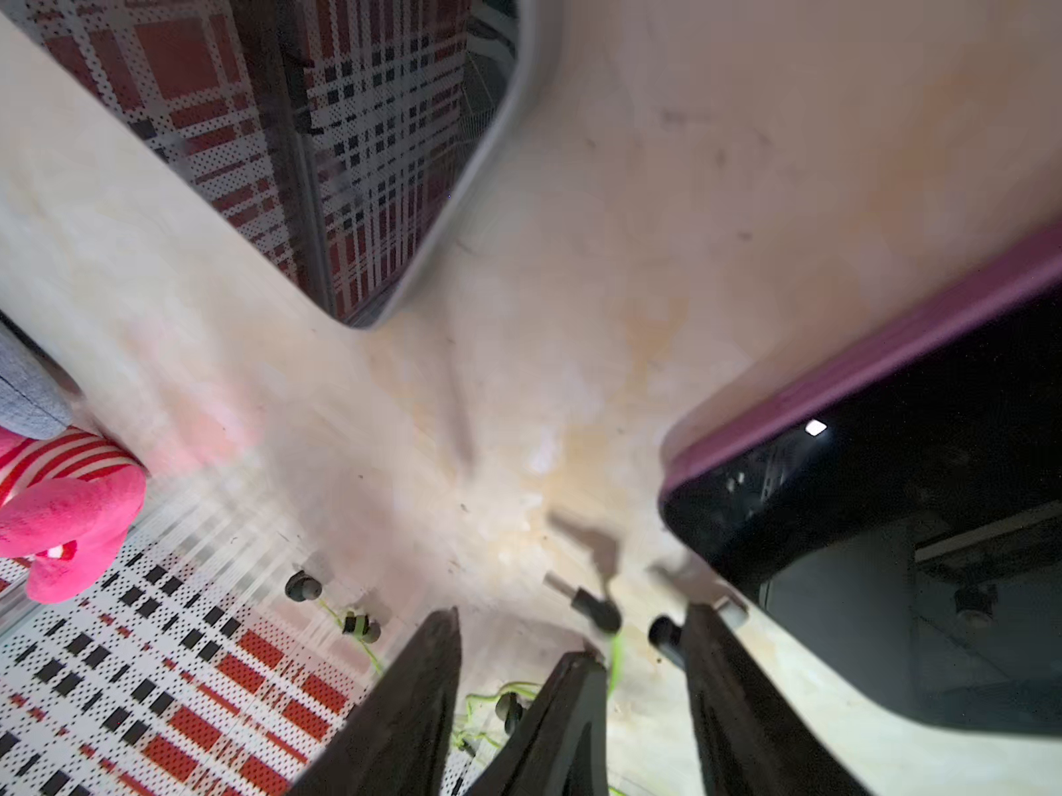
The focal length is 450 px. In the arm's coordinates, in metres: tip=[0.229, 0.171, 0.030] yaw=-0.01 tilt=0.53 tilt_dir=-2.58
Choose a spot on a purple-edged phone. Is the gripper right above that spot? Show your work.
Purple-edged phone: pixel (1037, 615)
Spot straight below the gripper: (625, 520)
Gap right in the picture ~ 0.069 m
Gap up in the picture ~ 0.029 m (measured parallel to the ground, though from here the point appears below the landing spot)
Picture right, in the arm's axes = (cos(yaw), sin(yaw)) = (cos(-0.01), sin(-0.01)) = (1.000, -0.010)
Picture up, in the arm's axes = (-sin(yaw), cos(yaw)) = (0.010, 1.000)
Move = gap right * picture right + gap up * picture up = 0.069 * (1.000, -0.010) + 0.029 * (0.010, 1.000) = (0.069, 0.028) m
Target = tip + move = (0.229, 0.171) + (0.069, 0.028) = (0.298, 0.199) m
Distance to move = sqrt(0.069**2 + 0.028**2) = 0.074 m
Lined up (within 0.02 m)? 0.074 >= 0.02, so no
